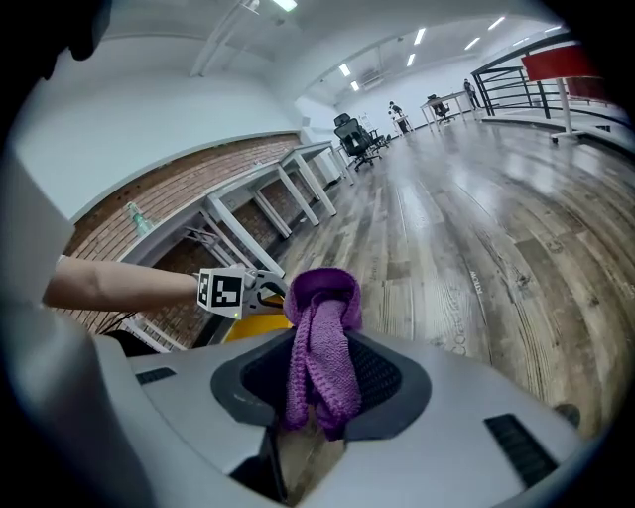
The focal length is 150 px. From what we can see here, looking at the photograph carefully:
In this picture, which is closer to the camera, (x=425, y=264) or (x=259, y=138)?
(x=425, y=264)

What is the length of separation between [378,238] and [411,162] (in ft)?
5.09

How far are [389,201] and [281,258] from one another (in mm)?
1072

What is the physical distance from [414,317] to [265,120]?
3.09 m

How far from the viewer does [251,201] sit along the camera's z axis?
1593 mm

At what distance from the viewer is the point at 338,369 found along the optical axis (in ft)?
0.25

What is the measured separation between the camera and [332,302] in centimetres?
10.7

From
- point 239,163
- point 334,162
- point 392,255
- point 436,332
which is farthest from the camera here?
point 334,162

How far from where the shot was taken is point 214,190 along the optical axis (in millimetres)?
761

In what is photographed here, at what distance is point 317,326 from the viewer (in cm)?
9.4

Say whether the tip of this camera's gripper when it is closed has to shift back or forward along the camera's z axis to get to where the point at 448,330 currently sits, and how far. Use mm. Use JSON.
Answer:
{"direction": "forward", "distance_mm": 193}

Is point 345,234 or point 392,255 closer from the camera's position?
point 392,255

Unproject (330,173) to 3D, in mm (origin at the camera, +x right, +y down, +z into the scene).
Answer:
(241, -1861, 3136)

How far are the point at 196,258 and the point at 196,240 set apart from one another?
0.744 feet

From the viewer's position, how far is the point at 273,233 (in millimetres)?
1789

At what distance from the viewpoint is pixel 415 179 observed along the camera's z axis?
110.4cm

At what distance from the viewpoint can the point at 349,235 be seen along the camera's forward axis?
99.6 centimetres

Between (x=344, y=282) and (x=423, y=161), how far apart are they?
78.88 inches

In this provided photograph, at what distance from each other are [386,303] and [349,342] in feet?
1.51

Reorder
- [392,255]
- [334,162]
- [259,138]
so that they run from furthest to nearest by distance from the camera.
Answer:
[334,162] → [259,138] → [392,255]

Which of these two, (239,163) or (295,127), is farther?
(295,127)

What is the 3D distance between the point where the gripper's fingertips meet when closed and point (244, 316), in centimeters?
22.5

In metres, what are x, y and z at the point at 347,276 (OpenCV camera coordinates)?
(0.021, 0.016, 0.111)

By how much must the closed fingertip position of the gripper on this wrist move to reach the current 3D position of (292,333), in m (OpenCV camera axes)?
(-0.012, 0.000, -0.013)

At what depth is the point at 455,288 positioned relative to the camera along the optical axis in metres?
0.36

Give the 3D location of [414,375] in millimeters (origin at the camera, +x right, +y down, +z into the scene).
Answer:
(39, 49, 46)

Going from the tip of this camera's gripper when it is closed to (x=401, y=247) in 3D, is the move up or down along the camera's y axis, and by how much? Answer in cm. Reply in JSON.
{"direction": "up", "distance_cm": 8.9}
